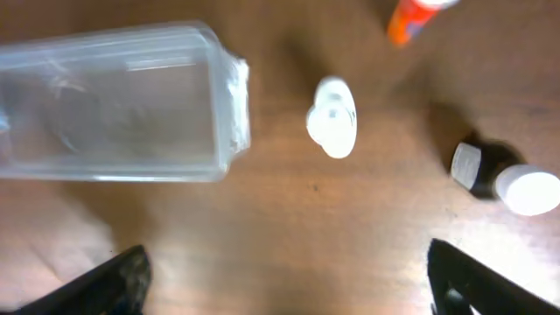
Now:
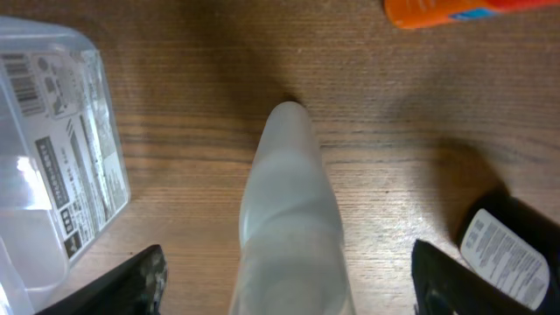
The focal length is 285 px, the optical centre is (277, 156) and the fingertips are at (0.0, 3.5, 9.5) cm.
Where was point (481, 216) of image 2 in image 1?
[458, 146]
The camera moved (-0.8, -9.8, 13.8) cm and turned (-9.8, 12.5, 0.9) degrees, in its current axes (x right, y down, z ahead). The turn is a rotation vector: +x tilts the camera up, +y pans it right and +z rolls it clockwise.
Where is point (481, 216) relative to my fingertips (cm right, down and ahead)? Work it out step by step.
Match in image 1: (458, 146)
Lens distortion: small
With the camera's turn undone = (458, 146) rotated by (9.8, -12.5, -0.9) degrees = (382, 98)
Disparity in y = 98 - 216 = -118 px
Pixels from centre = 98 - 156 = -58 px
Depth = (focal length · move down - pixels from centre · move ahead) / disparity = (285 · (-9.8) - (-58) · 13.8) / (-118) = (-2793 - (-800.4)) / (-118) = -1992.6 / (-118) = 16.9 cm
Right of the camera ≈ 12.3 cm
Down from the camera ≈ 3.6 cm
From the fingertips = (right, down, depth) - fingertips = (12.3, 3.6, 16.9) - (0.0, 3.5, 9.5) = (12.3, 0.1, 7.4) cm
Would closing now pinch that exact spot? no
